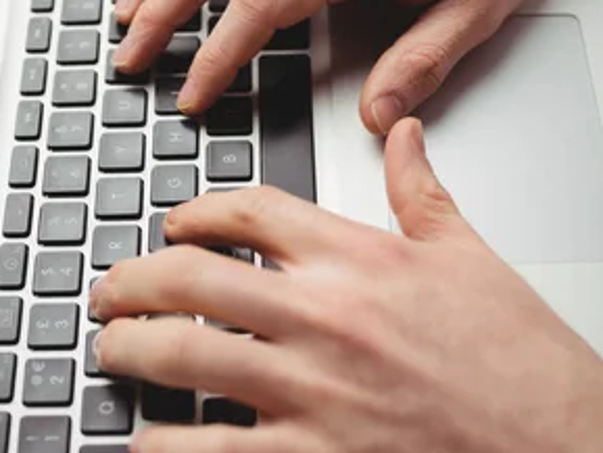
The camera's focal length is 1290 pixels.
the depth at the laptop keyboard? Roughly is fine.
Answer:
511 mm
